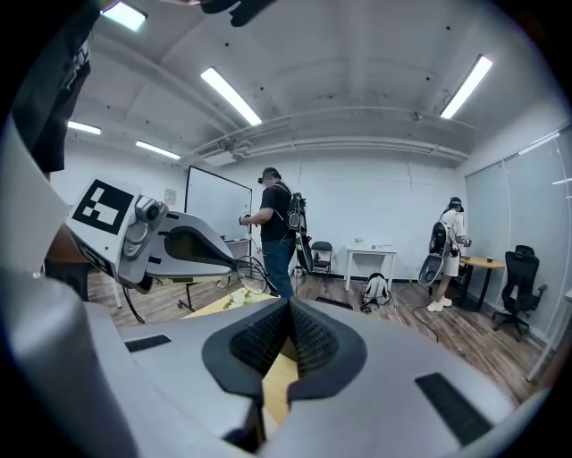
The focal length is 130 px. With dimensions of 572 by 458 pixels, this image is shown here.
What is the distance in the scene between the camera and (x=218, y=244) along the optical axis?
6.91 inches

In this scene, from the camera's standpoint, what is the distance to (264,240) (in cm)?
133.4

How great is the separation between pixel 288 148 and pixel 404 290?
3.803 meters

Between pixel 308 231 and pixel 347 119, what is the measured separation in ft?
8.640

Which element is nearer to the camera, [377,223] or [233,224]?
[233,224]

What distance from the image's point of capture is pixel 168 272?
119 millimetres

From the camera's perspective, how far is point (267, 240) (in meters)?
1.307

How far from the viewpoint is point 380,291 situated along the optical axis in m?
1.714

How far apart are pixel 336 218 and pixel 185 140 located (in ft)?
14.433

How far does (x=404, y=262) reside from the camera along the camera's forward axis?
235.2cm

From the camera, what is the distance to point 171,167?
3.582m

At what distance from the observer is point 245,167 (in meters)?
3.557

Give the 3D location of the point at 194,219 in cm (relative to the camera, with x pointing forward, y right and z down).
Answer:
(16.9, -13.3, -1.6)

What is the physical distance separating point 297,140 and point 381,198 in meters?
2.154

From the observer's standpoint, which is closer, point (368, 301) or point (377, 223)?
point (368, 301)

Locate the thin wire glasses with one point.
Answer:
[251, 275]

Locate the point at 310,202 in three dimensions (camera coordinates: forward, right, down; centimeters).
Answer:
(300.5, 49.0, -63.2)

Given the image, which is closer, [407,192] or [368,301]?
[368,301]
